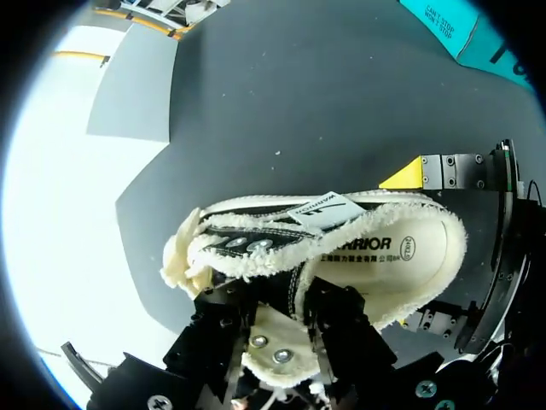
* **depth reading for pixel <340, 69>:** 12.3 centimetres
* **far object pixel <419, 184> vs pixel <374, 245>:** pixel <374, 245>
* **depth at the tongue seen at <278, 340>:** 8.5 centimetres
* **pixel <347, 105> range from camera:** 12.7 centimetres
* **pixel <220, 303> camera depth:** 7.5 centimetres
* **direct distance the tongue seen at <278, 340>–pixel <419, 184>:** 12.3 centimetres
* **farther item, pixel <178, 322> vs pixel <413, 171>:** pixel <178, 322>
